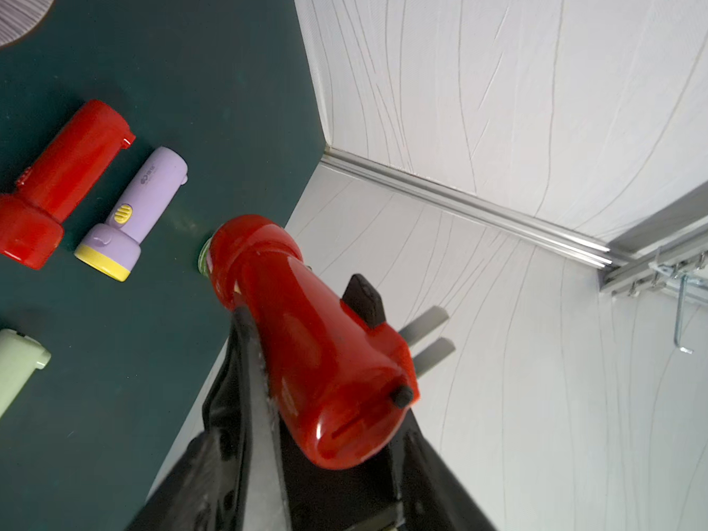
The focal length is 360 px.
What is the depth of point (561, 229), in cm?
62.4
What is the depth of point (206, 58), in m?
0.365
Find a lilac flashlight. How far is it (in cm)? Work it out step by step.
Position in the image: (108, 249)
Edge pixels: (98, 269), (171, 150)
Size in pixels = √((171 − 98)² + (269 − 150)²) = 140 px
Physical size ≈ 11.8 cm
Distance from the camera = focal length × physical size ÷ size in pixels = 360 × 11.8 ÷ 140 = 30.3 cm
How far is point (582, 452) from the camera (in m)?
0.539
